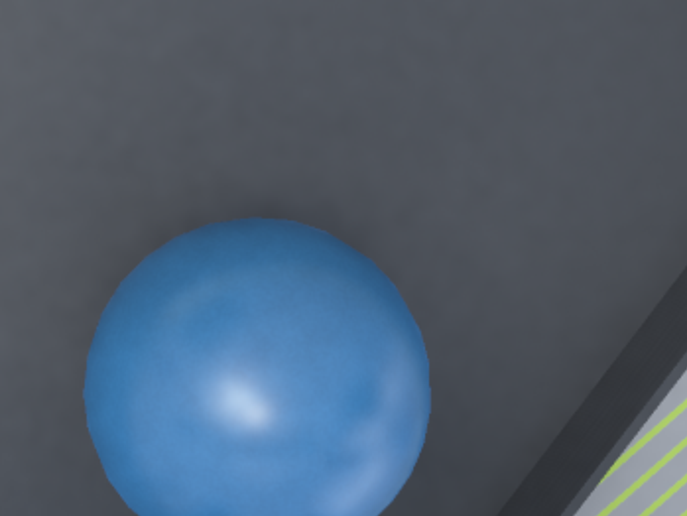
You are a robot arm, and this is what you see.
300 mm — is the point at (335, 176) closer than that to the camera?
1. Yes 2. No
1
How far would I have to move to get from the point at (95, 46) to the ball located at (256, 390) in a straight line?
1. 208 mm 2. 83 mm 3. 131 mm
2
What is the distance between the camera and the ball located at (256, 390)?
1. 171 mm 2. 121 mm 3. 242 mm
1
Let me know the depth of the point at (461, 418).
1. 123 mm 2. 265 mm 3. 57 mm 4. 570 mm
2
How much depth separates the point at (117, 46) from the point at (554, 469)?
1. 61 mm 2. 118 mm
1
